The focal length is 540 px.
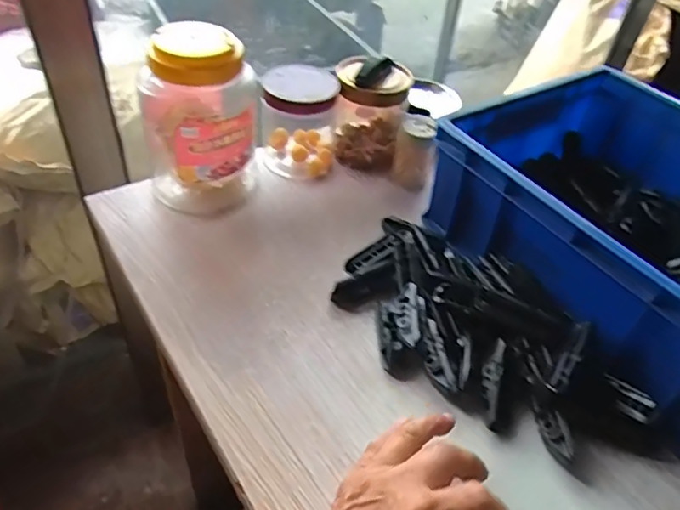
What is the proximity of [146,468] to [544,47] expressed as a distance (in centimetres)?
185.8

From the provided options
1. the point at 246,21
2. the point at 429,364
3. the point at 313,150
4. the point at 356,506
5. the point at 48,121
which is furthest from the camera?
the point at 246,21

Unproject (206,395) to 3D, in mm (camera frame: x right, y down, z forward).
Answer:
(-104, 110, 425)

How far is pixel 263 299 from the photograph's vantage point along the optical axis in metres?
0.513

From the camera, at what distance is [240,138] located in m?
0.546

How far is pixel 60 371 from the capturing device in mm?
1212

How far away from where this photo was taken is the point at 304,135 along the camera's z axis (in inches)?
26.36

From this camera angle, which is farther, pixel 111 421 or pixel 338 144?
pixel 111 421

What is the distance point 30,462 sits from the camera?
1.146 meters

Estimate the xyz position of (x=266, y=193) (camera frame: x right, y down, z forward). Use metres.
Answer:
(-0.083, -0.070, 0.611)

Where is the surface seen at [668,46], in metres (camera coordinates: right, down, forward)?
(1.022, -0.649, 1.684)

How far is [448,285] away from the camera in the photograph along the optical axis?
0.477 m

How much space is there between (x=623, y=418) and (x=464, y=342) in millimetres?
132

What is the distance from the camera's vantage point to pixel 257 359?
458mm

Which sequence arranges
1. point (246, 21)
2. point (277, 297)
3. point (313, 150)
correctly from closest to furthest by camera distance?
point (277, 297) < point (313, 150) < point (246, 21)

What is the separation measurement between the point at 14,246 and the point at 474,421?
1002 millimetres

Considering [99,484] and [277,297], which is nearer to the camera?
[277,297]

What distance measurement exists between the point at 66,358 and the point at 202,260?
2.893 feet

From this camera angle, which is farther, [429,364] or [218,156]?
[218,156]

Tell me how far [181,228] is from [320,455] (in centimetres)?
26.7

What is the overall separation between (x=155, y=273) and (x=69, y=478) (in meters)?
0.882

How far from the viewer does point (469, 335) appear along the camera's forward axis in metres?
0.467

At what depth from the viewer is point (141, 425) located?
1144mm
